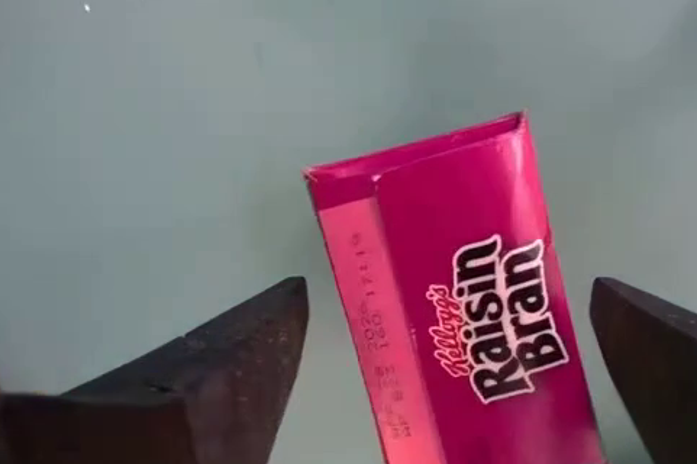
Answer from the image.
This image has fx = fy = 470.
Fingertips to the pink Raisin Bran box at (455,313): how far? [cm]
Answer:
2.4 cm
